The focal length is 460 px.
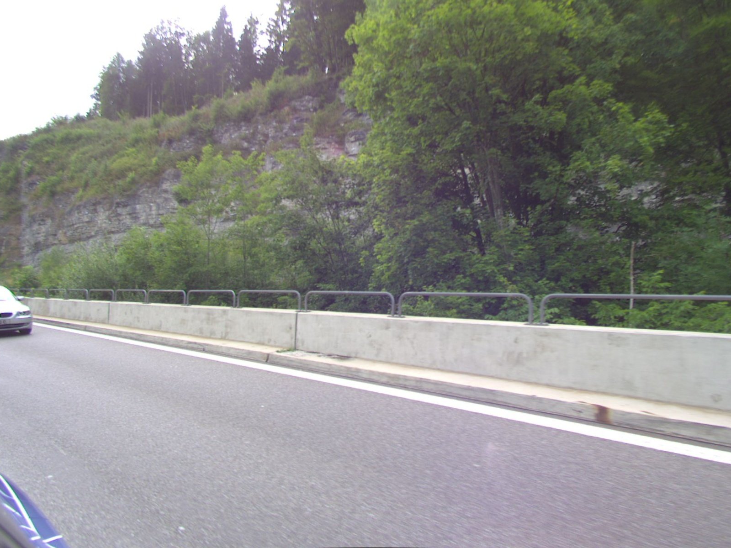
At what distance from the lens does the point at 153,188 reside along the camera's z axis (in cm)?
5241

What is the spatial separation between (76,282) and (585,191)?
3159 cm

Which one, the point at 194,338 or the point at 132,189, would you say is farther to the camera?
the point at 132,189

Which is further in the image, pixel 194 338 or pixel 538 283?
pixel 538 283

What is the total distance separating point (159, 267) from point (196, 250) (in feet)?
21.2

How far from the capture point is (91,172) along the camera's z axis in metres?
61.6

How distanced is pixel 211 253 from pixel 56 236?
4094 cm

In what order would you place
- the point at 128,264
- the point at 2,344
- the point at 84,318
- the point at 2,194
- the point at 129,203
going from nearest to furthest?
the point at 2,344
the point at 84,318
the point at 128,264
the point at 129,203
the point at 2,194

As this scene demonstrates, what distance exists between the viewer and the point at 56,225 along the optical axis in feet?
187

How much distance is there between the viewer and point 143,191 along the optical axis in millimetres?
52476

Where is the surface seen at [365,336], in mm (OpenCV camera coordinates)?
(2, 1009, 7605)

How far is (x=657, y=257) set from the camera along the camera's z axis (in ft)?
50.5

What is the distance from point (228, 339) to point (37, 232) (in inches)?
2374

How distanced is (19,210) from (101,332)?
66.1 metres

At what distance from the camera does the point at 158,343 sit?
444 inches

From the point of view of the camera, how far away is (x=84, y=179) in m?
60.4

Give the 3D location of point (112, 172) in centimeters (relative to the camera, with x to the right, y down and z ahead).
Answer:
(-3105, -1206, 5680)

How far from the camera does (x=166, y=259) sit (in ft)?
87.9

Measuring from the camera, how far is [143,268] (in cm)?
3044

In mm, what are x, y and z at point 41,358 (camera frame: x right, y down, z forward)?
(-6557, 1671, 9409)

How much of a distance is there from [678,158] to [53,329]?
878 inches

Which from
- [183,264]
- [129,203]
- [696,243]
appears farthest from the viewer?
[129,203]

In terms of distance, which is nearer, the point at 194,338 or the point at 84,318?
the point at 194,338
